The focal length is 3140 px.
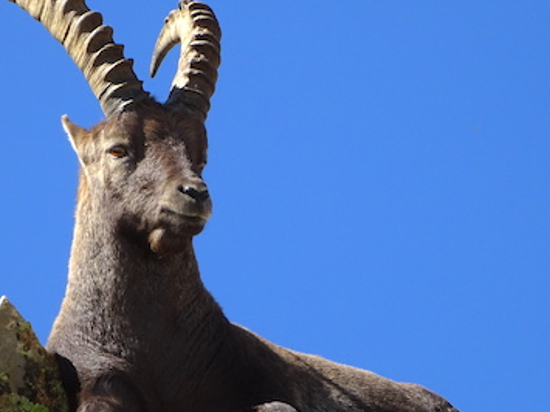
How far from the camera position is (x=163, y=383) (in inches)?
875

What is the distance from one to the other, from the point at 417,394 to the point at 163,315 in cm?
297

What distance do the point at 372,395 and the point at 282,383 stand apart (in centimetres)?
134

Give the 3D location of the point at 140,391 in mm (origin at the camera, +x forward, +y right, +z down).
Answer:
(21993, -945, 1298)

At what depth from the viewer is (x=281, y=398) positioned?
73.6ft

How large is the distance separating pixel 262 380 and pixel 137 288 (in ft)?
3.89

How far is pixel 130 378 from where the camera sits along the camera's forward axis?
72.5 feet

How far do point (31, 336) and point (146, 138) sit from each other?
2.11 m

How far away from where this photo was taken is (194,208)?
22.1 meters

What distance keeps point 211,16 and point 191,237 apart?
14.7ft

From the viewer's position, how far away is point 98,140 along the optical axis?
79.6 ft

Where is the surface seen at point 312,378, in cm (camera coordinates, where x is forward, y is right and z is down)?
(2401, 28, 132)

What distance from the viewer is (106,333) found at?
22784 millimetres

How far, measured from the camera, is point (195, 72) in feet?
82.8

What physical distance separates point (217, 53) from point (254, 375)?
4134 millimetres

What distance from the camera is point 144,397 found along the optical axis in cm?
2193

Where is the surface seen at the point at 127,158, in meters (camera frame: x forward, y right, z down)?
(23.53, -1.10, -0.35)

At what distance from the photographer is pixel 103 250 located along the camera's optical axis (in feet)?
77.1
